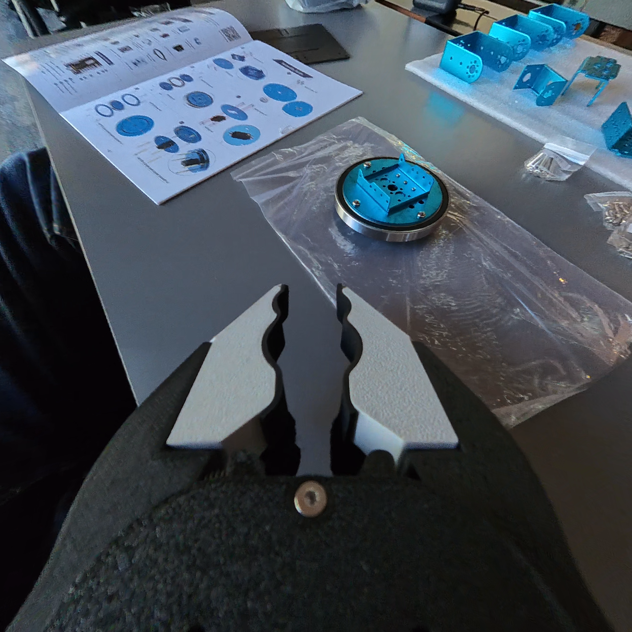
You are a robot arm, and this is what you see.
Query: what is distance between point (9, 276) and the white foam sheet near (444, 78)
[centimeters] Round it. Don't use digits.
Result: Fifty-five centimetres
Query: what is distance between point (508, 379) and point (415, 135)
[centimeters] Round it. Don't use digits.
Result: Twenty-seven centimetres
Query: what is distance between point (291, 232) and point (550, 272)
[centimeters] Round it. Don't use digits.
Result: Twenty centimetres
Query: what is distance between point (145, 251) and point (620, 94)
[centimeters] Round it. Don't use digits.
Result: Fifty-six centimetres
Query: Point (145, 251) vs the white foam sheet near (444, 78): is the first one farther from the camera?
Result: No
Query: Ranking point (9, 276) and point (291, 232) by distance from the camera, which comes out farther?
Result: Point (9, 276)
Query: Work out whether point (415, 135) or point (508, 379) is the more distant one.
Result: Point (415, 135)
